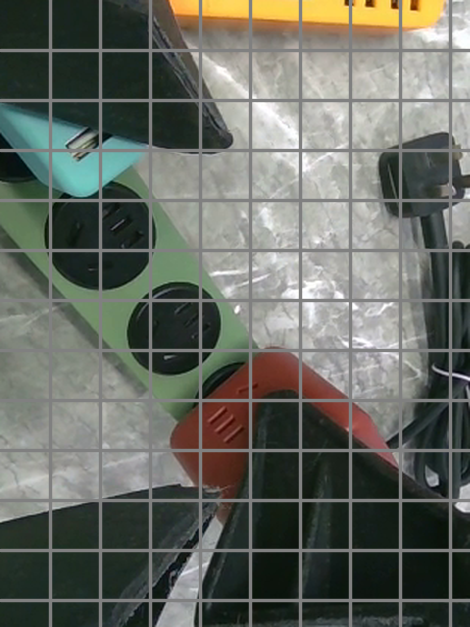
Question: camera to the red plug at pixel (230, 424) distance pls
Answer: The red plug at pixel (230, 424) sits about 0.200 metres away.

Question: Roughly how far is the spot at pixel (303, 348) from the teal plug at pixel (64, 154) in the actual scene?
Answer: approx 0.175 metres

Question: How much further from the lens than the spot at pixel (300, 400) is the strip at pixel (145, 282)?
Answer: by 0.037 metres

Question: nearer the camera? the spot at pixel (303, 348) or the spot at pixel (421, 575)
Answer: Looks like the spot at pixel (421, 575).

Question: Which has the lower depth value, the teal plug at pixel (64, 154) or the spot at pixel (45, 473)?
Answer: Going with the teal plug at pixel (64, 154).

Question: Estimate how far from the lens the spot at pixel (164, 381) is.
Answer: It's roughly 0.230 metres from the lens.

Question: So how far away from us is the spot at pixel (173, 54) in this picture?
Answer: The camera is 0.110 metres from the spot at pixel (173, 54).

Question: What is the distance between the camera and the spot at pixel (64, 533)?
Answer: 0.112 metres from the camera.

